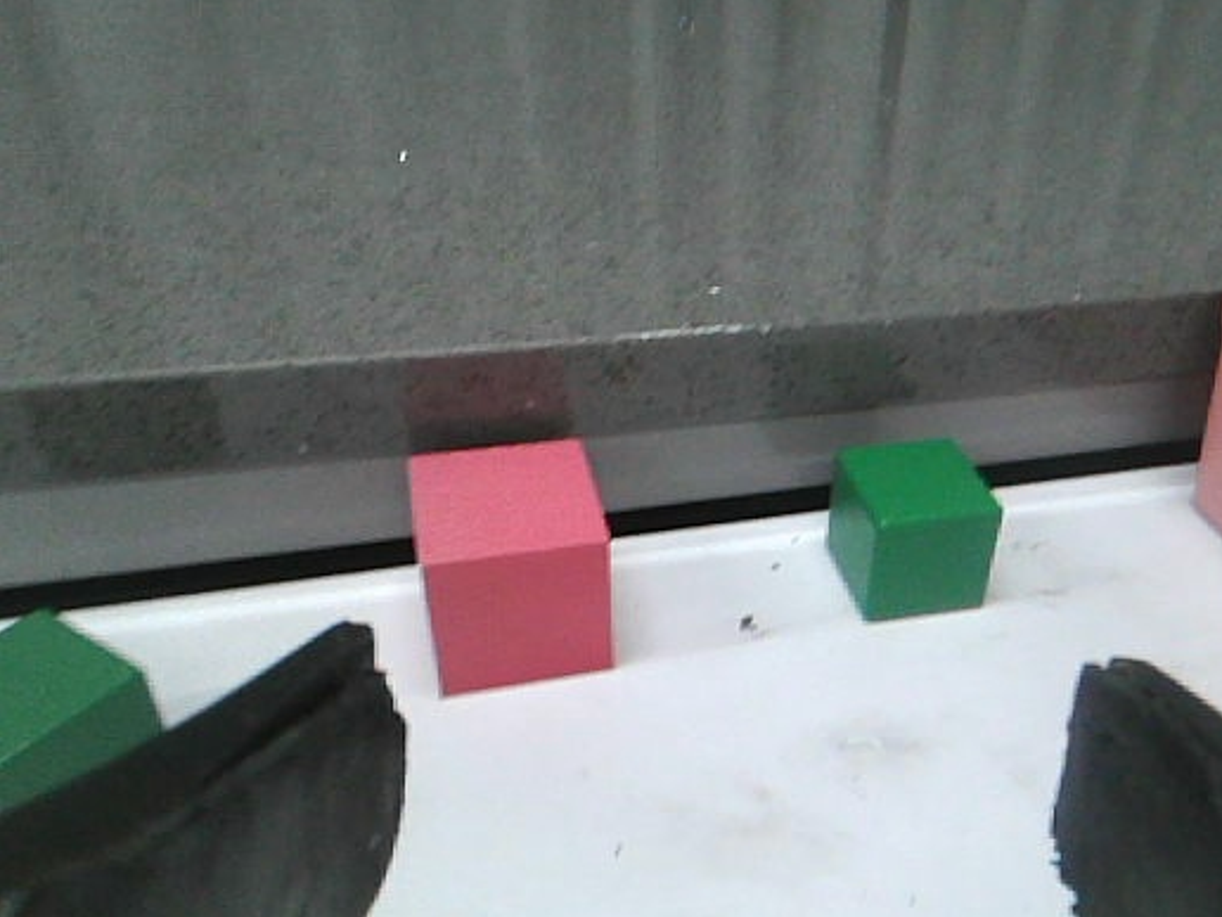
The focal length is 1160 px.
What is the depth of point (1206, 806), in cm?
8.9
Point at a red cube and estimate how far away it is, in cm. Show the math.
Location: (507, 520)
Endpoints: (497, 449), (535, 678)
Span in pixels = √((535 - 497)² + (678 - 449)²) = 232 px
True span ≈ 8.0 cm
Distance from the camera = focal length · true span / span in pixels = 1160 · 8.0 / 232 = 40.0 cm
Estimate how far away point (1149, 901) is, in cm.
9.7
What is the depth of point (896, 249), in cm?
48.6
